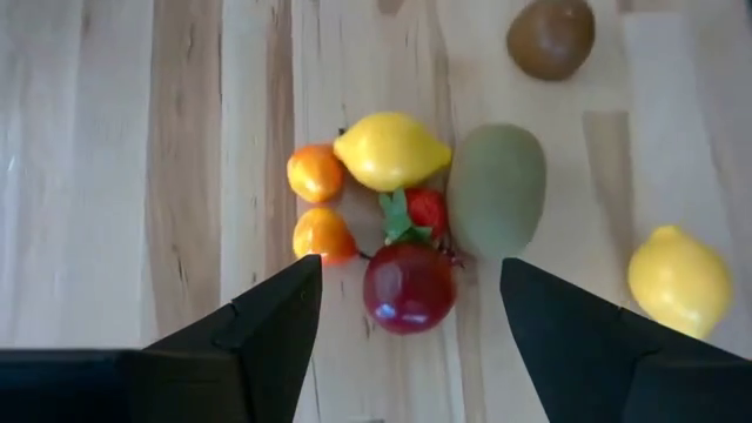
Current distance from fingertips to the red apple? Approximately 6.8 centimetres
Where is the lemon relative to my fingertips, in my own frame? Left: 0.3 centimetres / up: 2.0 centimetres / forward: 9.6 centimetres
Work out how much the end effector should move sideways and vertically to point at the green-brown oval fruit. Right: 4.6 centimetres / up: 0.3 centimetres
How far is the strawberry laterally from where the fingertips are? Right: 1.5 centimetres
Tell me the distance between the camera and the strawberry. Approximately 19.6 centimetres
